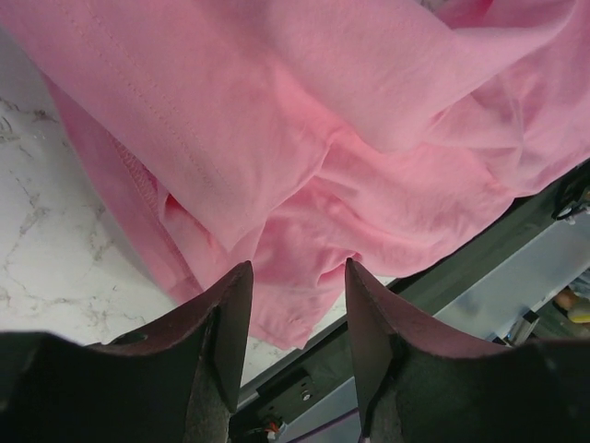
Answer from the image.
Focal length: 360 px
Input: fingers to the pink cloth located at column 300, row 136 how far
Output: 7.0cm
